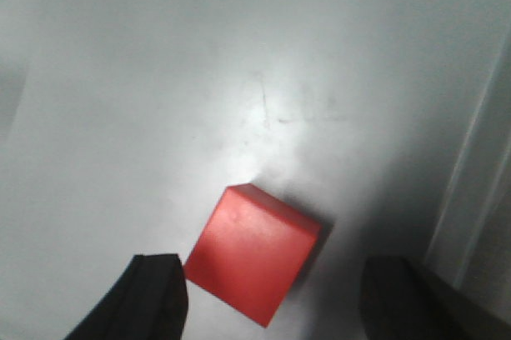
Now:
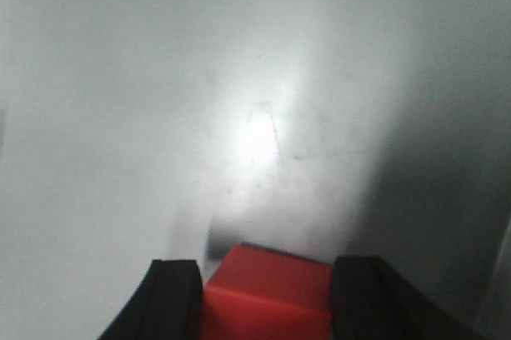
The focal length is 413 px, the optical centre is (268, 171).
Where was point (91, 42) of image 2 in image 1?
[113, 11]
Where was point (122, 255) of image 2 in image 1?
[121, 199]
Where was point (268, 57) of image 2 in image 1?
[264, 34]
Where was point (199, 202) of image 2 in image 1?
[194, 155]
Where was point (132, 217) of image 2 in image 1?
[133, 165]
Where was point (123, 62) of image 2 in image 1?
[140, 30]
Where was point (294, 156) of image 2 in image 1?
[279, 119]
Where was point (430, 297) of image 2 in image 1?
[384, 248]
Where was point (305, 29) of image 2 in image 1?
[296, 14]
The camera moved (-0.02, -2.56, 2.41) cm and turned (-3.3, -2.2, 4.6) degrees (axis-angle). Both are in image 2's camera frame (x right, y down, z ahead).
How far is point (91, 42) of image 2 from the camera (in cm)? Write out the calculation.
In image 1: (113, 11)
Lens distortion: small
Corrected for the turn = (113, 11) rotated by (3.3, 2.2, -4.6) degrees = (114, -2)
Disparity in y = -2 - 42 = -44 px
Pixels from centre = -2 - 171 = -173 px
Depth = (focal length × move down - pixels from centre × move ahead) / disparity = (413 × (-2.56) - (-173) × 2.41) / (-44) = (-1057.28 - (-416.93)) / (-44) = -640.35 / (-44) = 14.6 cm
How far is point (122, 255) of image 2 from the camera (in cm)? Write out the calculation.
In image 1: (121, 199)
Lens distortion: small
Corrected for the turn = (121, 199) rotated by (3.3, 2.2, -4.6) degrees = (141, 186)
Disparity in y = 186 - 255 = -69 px
Pixels from centre = 186 - 171 = 15 px
Depth = (focal length × move down - pixels from centre × move ahead) / disparity = (413 × (-2.56) - 15 × 2.41) / (-69) = (-1057.28 - 36.15) / (-69) = -1093.43 / (-69) = 15.8 cm
